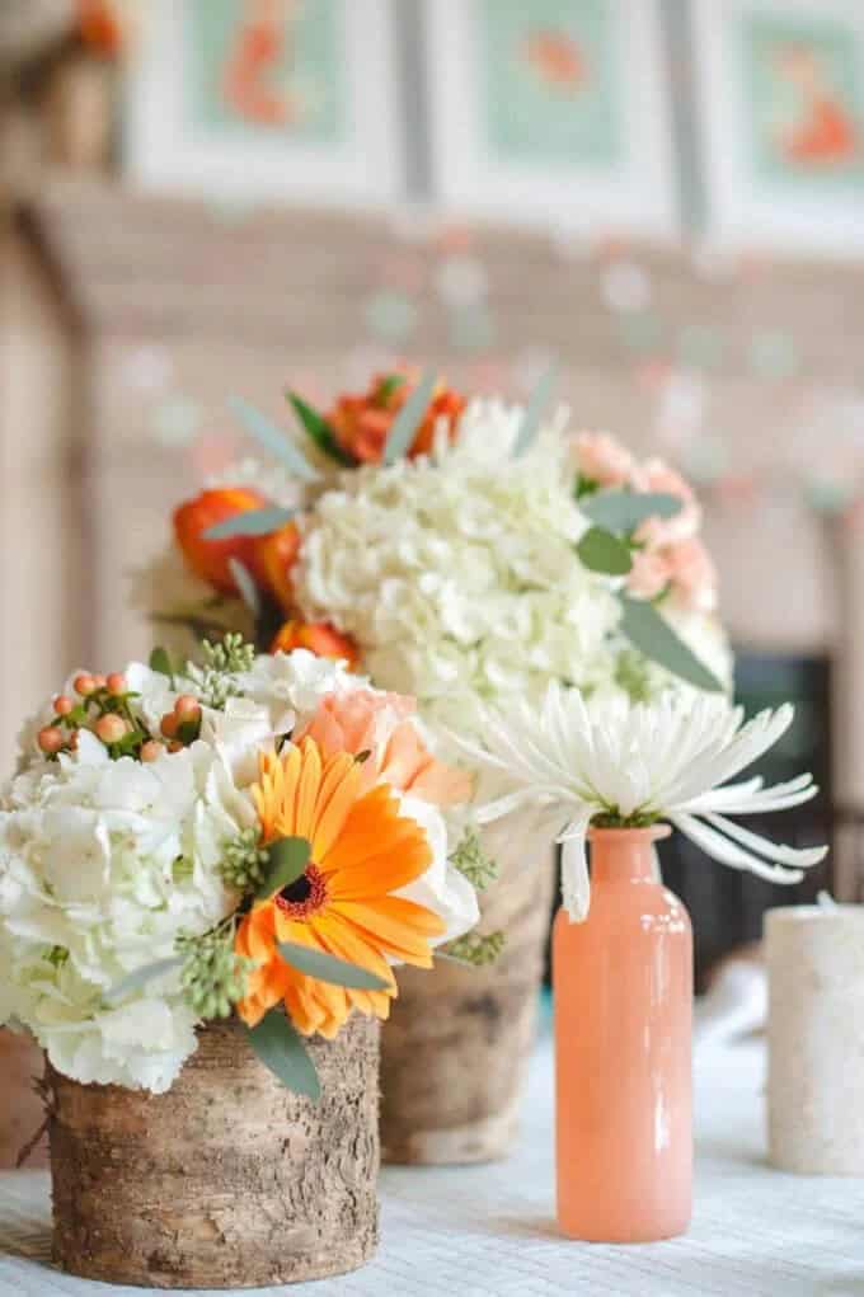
Question: The white hydrangea located at [470, 573] is how far from the point at [530, 728]?
a. 1.1 inches
b. 2.5 inches
c. 5.5 inches
d. 12.0 inches
Answer: c.

Question: Estimate the distance from the camera to the white hydrangea located at [470, 573].
a. 85.2 inches
b. 50.2 inches
Answer: b.

Question: Check: the flower arrangement located at [450, 554] nearer than 30 inches to camera?
a. No
b. Yes
Answer: a.

Question: From where this photo was taken, how far away is the birch bark vase located at [470, 1029]?
a. 51.9 inches
b. 26.8 inches
c. 100.4 inches
Answer: a.

Question: camera to the wooden log planter located at [220, 1170] distance pls
a. 42.3 inches
b. 28.3 inches
Answer: a.

